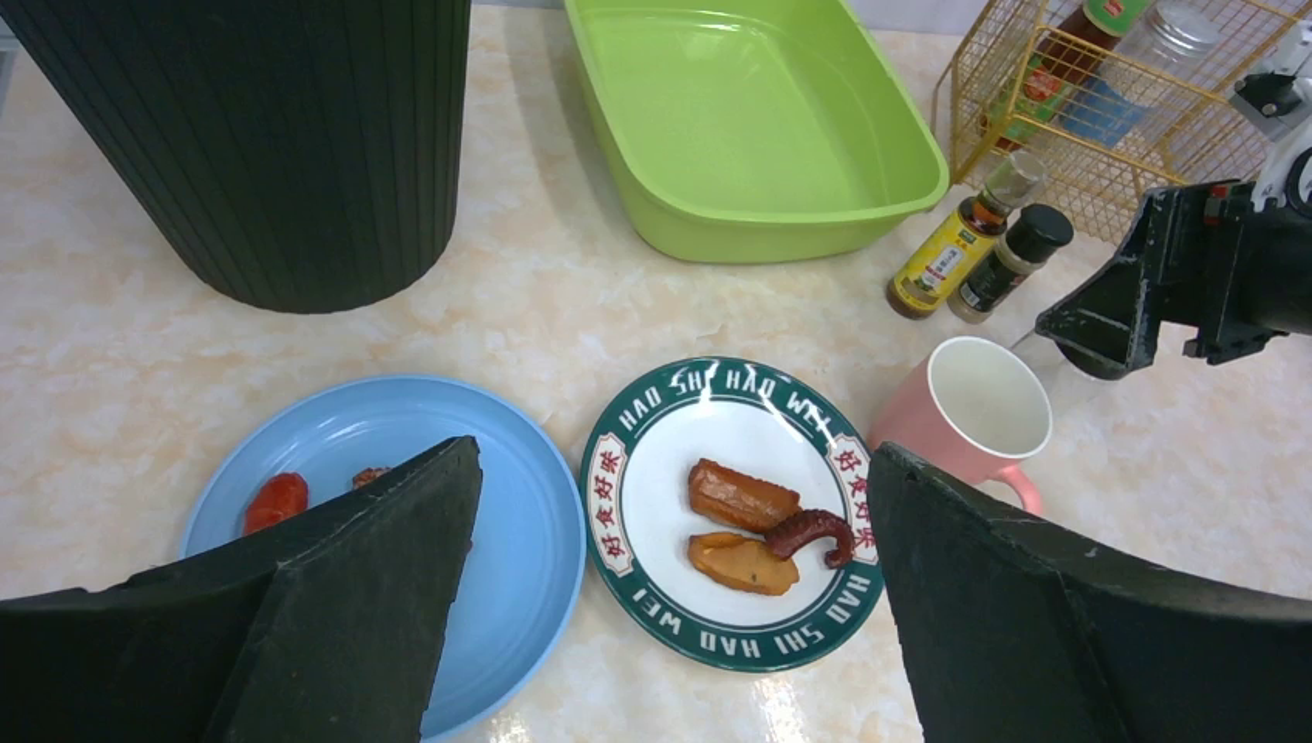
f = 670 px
Does the yellow-capped bottle have a width above 20 mm? Write 1 for yes and 0 for no.
1

Seen in the photo, is the green-rimmed plate at (726, 410) positioned left or right of the yellow-capped bottle?
left

The location of the blue plate at (370, 421): how do I move the green-rimmed plate at (726, 410) there, using the camera's left/right, up/down and forward/back? [mm] No need to be exact.
left: 214 mm; down: 3 mm; back: 66 mm

Direction in the image for moving the green-rimmed plate at (726, 410) to the yellow-capped bottle? Answer up or down.
up

